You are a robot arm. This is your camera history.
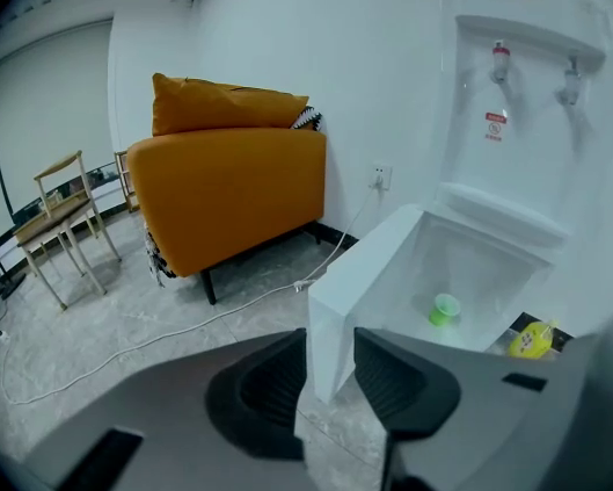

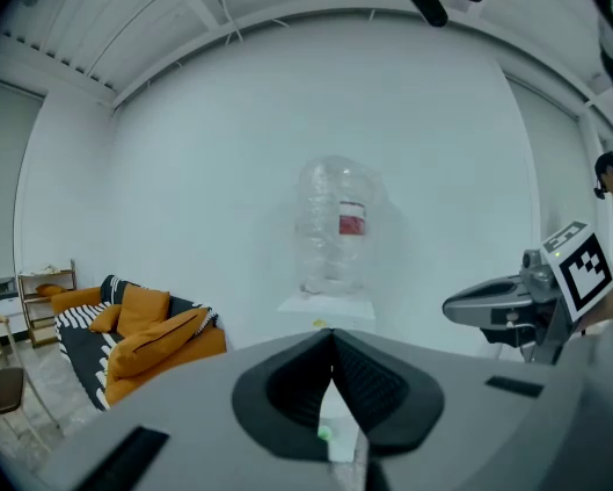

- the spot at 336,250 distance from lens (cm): 51.8
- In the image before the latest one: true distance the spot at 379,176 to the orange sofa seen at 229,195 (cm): 51.7
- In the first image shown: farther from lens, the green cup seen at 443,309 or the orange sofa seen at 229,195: orange sofa
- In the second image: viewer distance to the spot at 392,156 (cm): 68.0
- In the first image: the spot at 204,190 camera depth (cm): 43.3
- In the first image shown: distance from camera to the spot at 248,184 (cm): 52.0
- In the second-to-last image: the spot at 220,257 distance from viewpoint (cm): 55.2
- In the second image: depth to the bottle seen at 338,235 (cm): 50.5
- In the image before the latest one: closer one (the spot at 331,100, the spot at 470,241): spot at 470,241
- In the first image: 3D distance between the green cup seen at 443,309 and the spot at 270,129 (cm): 75.6
